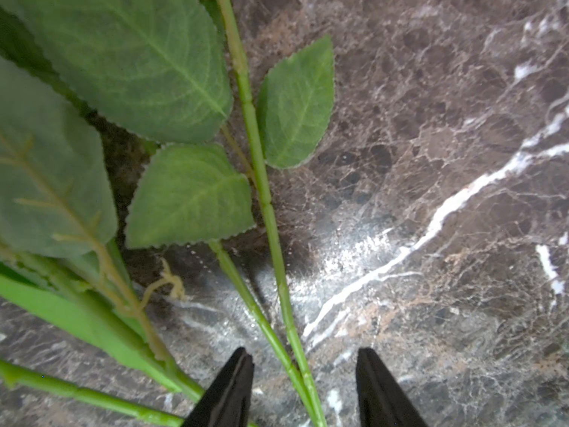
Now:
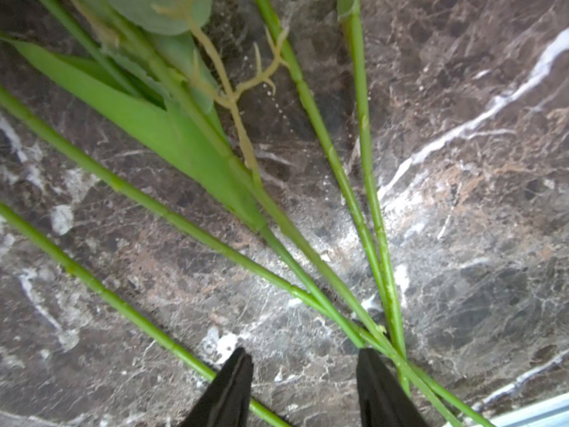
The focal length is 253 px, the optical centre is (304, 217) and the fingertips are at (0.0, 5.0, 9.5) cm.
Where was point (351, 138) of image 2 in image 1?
[276, 285]
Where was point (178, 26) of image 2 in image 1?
[81, 249]
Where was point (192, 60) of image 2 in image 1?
[98, 269]
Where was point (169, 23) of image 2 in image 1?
[71, 246]
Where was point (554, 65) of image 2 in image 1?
[445, 223]
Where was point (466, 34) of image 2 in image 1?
[370, 202]
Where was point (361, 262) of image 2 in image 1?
[294, 392]
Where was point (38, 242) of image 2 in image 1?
out of view
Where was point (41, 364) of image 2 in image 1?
out of view
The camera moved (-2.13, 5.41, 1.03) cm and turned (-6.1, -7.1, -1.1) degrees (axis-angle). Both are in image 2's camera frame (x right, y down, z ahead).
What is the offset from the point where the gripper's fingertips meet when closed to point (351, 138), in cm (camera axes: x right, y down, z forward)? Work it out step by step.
Same point in image 1: (276, 285)
Lens distortion: small
Without the rotation = (276, 285) rotated by (6.1, 7.1, 1.1) degrees = (307, 256)
Disparity in y = 256 - 138 = 118 px
Pixels from centre = 256 - 217 = 39 px
Depth = (focal length * move down - pixels from centre * move ahead) / disparity = (253 * 5.41 - 39 * 1.03) / 118 = (1368.73 - 40.17) / 118 = 1328.56 / 118 = 11.3 cm
Right of the camera ~ 2.1 cm
Down from the camera ~ -3.3 cm
From the fingertips = (right, down, depth) - fingertips = (2.1, -3.3, 11.3) - (0.0, 5.0, 9.5) = (2.1, -8.3, 1.8) cm
Between the fingers? no
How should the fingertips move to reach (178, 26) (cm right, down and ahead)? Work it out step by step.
Same point in image 1: (81, 249)
Lens distortion: small
Without the rotation = (81, 249) rotated by (6.1, 7.1, 1.1) degrees = (132, 217)
Disparity in y = 217 - 26 = 191 px
Pixels from centre = 217 - 217 = 0 px
Depth = (focal length * move down - pixels from centre * move ahead) / disparity = (253 * 5.41 - 0 * 1.03) / 191 = (1368.73 - 0) / 191 = 1368.73 / 191 = 7.2 cm
Right of the camera ~ -3.6 cm
Down from the camera ~ -5.1 cm
From the fingertips = (right, down, depth) - fingertips = (-3.6, -5.1, 7.2) - (0.0, 5.0, 9.5) = (-3.6, -10.1, -2.3) cm
Between the fingers? no
